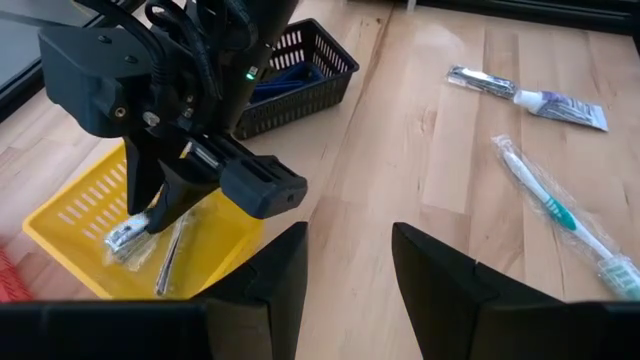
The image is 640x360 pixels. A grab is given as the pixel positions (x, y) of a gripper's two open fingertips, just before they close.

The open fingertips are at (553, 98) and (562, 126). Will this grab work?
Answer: Yes

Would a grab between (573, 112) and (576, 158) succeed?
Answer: No

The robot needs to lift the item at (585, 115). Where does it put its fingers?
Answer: [[560, 92], [564, 134]]

